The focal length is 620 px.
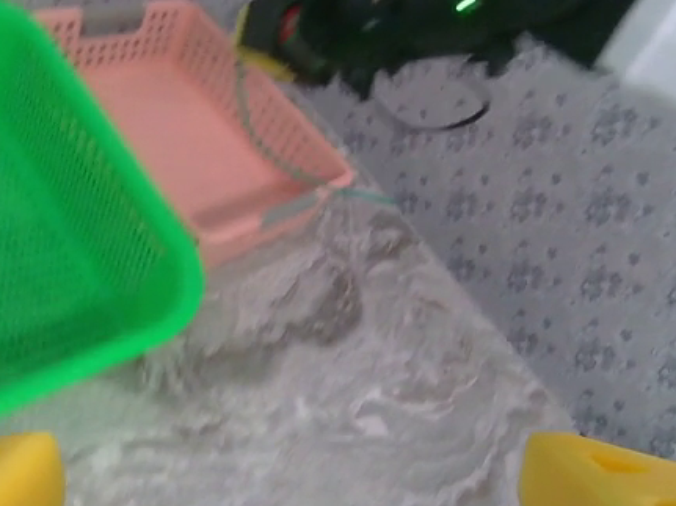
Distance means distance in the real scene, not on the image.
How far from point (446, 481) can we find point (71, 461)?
322mm

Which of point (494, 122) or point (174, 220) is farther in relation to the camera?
point (494, 122)

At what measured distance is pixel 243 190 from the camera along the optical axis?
2.153 ft

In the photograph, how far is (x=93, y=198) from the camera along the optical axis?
49.4 cm

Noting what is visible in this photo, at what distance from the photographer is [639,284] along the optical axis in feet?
2.208

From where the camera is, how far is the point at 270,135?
674 mm

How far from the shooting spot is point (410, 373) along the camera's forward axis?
2.034 ft

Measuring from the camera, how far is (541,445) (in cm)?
9.1

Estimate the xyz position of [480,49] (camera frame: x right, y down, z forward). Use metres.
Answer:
(0.081, -0.116, 0.354)

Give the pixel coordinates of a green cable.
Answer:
[239,80]

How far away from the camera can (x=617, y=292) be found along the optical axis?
0.690m

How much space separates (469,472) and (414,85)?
1.515 feet

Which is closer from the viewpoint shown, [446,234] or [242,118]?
[242,118]

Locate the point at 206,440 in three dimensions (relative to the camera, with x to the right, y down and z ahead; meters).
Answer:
(-0.102, 0.146, 0.474)

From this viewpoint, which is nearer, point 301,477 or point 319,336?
point 301,477

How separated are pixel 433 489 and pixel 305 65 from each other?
37.7 centimetres

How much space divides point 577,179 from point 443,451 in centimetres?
32.6

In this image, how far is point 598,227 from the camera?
0.685m
